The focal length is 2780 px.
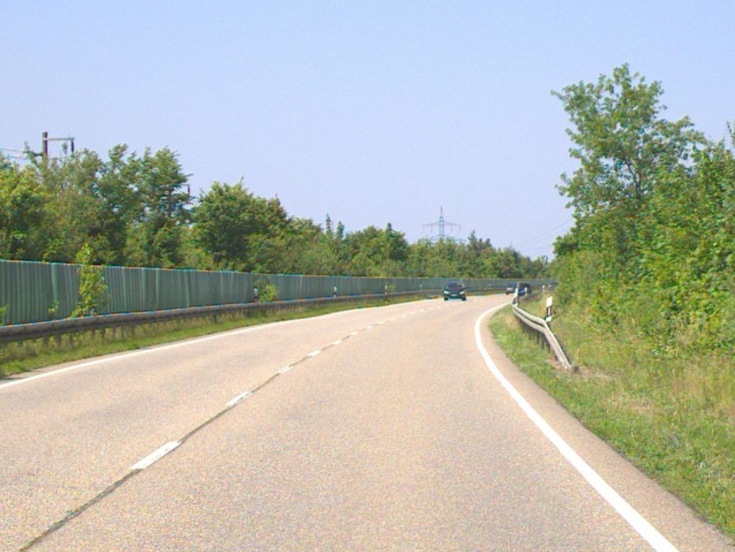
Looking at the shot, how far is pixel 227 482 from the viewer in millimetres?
20849

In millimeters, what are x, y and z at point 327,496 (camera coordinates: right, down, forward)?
(-289, 1570, 19994)

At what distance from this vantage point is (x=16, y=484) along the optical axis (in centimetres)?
2048

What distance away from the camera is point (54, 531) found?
656 inches

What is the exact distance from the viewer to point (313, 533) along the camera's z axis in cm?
1703

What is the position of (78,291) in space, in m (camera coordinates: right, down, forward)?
(-6.14, 0.32, 59.29)

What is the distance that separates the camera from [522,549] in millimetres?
16219

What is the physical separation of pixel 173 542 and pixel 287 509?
7.87 feet

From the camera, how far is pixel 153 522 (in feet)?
57.3

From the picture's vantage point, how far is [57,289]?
183 ft

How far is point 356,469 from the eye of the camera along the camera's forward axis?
22913 millimetres

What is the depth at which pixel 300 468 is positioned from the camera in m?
22.8

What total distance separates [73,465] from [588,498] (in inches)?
192

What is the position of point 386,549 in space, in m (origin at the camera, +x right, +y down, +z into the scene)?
(0.11, 1.57, 16.06)
